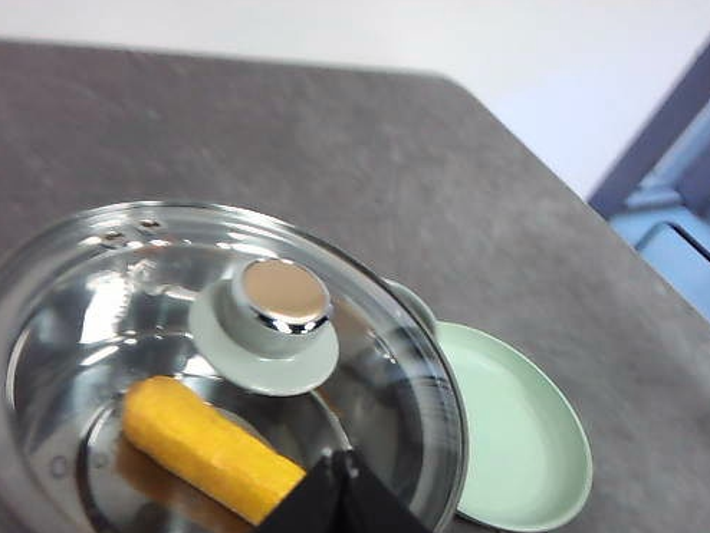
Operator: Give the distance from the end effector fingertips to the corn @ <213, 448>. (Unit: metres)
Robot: It's 0.218 m.
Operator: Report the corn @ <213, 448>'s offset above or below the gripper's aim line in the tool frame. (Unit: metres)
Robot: It's 0.099 m down.
